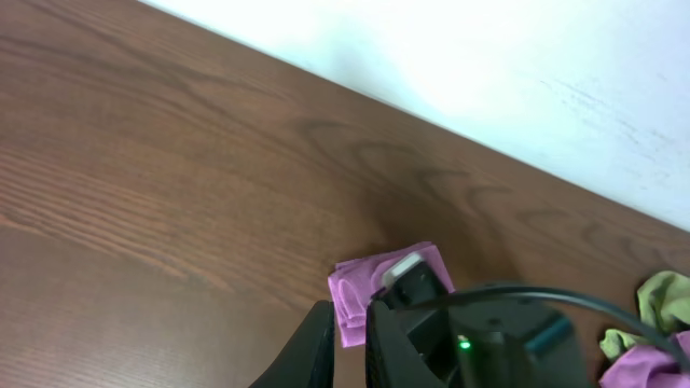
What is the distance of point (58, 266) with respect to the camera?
385 millimetres

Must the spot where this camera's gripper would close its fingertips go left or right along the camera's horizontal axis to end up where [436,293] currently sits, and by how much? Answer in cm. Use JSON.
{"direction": "right", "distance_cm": 7.7}

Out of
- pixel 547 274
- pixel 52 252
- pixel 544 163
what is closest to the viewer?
pixel 52 252

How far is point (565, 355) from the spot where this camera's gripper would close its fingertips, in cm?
16.1

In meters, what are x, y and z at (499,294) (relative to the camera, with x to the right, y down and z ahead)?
(0.099, 0.066, 0.228)

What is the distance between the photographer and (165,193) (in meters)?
0.442

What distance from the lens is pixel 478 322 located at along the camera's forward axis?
0.682 ft

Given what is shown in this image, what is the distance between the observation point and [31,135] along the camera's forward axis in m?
0.419

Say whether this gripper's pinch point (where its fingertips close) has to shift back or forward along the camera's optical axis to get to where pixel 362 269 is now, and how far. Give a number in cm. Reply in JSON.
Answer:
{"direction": "forward", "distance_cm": 36.1}

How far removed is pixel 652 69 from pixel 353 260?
1.521 ft

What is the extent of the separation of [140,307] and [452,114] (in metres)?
0.524

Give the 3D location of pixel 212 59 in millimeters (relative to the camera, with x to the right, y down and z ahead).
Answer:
(-202, -201, 521)

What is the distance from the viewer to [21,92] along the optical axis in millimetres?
431

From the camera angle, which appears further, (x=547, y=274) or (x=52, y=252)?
(x=547, y=274)

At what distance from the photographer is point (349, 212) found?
1.657 ft

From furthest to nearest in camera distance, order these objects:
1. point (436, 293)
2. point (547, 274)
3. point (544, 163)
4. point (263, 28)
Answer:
point (544, 163) → point (547, 274) → point (263, 28) → point (436, 293)

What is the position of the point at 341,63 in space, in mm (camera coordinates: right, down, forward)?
(-10, -205, 546)

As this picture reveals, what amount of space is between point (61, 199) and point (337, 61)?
0.409 meters

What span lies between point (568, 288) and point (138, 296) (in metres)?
0.629

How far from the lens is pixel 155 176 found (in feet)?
1.459

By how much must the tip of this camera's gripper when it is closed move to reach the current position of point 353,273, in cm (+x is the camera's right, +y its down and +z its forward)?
(0.8, 6.8, 35.5)

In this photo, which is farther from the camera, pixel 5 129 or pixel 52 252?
pixel 5 129

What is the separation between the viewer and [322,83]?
563 millimetres

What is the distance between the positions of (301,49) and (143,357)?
0.461 metres

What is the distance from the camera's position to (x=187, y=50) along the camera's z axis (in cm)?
51.4

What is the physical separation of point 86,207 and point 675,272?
3.012 feet

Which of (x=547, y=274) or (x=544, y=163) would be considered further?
(x=544, y=163)
